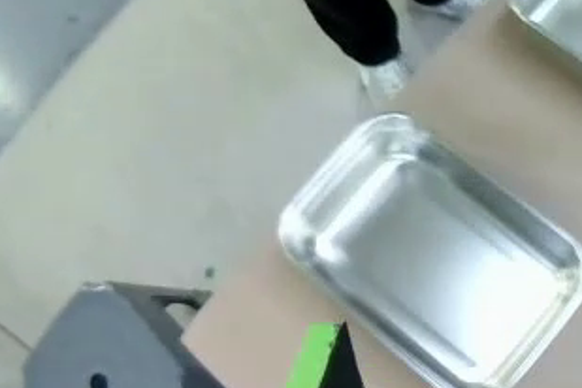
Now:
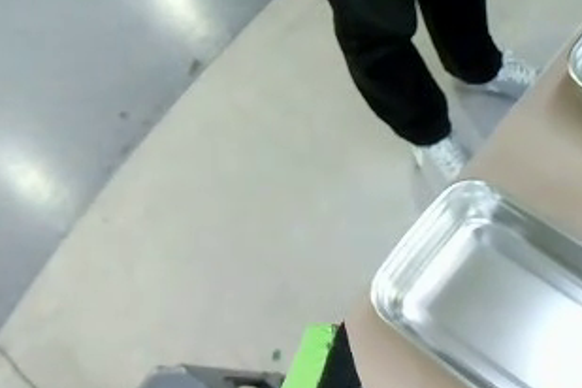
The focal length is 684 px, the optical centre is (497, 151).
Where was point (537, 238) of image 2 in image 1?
[464, 181]
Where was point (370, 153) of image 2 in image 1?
[316, 69]
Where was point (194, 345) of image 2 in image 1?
[129, 259]
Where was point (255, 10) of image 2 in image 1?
out of view
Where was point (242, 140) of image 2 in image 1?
[187, 49]
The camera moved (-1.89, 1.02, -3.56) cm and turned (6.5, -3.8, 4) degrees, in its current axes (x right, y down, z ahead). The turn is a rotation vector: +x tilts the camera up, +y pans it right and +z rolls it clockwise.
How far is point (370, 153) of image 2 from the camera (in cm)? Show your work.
Same point in image 1: (316, 69)
Lens distortion: small
Without the rotation = (316, 69) rotated by (-6.5, 3.8, -4) degrees = (362, 159)
Shift in x = 362 - 370 = -8 px, too small to triangulate
Depth ≈ 161.8 cm
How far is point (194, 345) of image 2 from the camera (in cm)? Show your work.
Same point in image 1: (129, 259)
Lens distortion: too large to triangulate
Depth ≈ 143.9 cm
